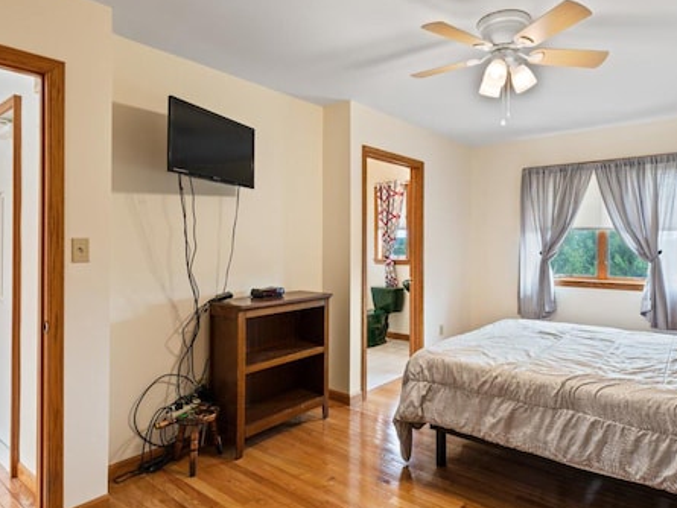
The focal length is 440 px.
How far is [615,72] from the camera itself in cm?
276

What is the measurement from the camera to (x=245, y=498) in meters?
2.38

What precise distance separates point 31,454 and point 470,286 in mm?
4188

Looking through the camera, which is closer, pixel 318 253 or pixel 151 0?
pixel 151 0

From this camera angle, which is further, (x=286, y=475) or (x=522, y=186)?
(x=522, y=186)

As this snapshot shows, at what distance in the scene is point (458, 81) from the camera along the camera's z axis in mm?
3050

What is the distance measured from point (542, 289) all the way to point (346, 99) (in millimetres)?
2828

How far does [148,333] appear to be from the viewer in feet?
9.14

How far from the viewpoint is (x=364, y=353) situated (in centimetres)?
382

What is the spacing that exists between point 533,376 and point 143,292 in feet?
7.28

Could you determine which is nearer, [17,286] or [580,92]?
[17,286]

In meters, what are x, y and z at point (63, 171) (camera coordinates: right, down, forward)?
(-1.23, -0.38, 2.14)

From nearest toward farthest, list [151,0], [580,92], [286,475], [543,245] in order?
1. [151,0]
2. [286,475]
3. [580,92]
4. [543,245]

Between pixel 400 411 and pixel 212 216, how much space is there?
1749 mm

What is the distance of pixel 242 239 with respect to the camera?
3292 millimetres

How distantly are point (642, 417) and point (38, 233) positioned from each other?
2.80 m

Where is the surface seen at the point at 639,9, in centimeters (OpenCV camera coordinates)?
(147, -119, 198)

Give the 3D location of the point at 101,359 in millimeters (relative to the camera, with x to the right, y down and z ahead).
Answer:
(-1127, 503, 2302)

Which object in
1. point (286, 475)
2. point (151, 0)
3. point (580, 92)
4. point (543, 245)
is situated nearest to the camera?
point (151, 0)

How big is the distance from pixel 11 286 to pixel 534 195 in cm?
441

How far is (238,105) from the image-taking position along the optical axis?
3220 millimetres

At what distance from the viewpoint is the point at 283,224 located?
3.58m

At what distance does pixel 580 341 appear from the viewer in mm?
2860
